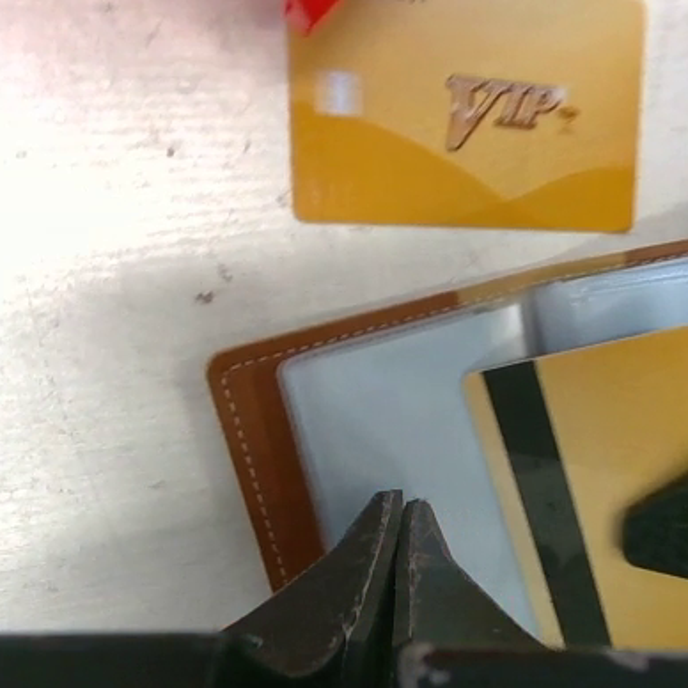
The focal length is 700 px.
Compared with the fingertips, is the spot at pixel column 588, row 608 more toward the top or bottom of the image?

Bottom

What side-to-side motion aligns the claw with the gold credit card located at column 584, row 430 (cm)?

Right: 4.1 centimetres

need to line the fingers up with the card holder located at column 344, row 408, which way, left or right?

Left

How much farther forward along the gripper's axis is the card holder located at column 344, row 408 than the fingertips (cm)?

2.2 centimetres

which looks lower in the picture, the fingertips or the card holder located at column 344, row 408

The fingertips

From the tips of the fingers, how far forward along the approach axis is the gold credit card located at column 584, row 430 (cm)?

2.0 centimetres

